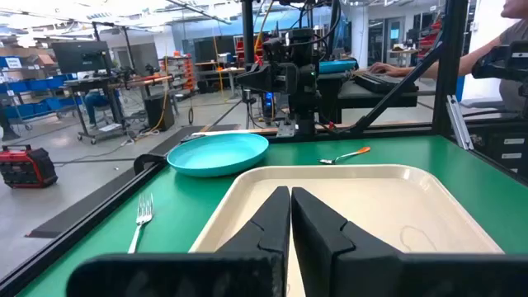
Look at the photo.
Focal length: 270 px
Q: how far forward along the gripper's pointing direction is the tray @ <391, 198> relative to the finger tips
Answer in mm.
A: The axial distance from the jaws to the tray @ <391, 198> is 326 mm.
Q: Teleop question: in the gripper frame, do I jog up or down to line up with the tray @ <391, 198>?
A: For pointing at the tray @ <391, 198>, the required vertical shift in the end effector's frame is down.
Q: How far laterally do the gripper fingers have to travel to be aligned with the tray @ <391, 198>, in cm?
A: Seen from the wrist camera, the tray @ <391, 198> is offset from the fingertips by 21.4 cm to the right.
